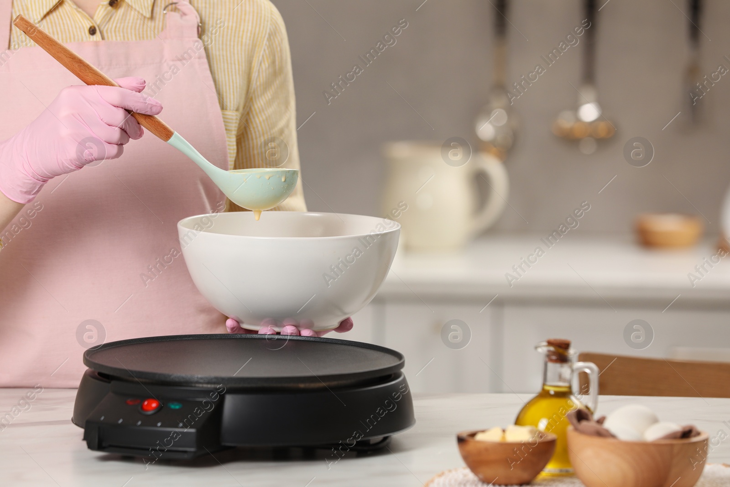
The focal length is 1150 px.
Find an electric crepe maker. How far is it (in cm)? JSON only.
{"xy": [236, 395], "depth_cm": 99.4}
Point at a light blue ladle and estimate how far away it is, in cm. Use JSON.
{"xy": [229, 182], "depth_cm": 124.6}
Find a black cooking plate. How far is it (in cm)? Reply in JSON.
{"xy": [244, 361], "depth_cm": 106.8}
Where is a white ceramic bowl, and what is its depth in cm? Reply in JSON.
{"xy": [289, 264], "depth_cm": 111.4}
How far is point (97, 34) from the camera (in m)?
1.441
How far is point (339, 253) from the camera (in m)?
1.117
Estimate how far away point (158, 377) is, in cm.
100.0
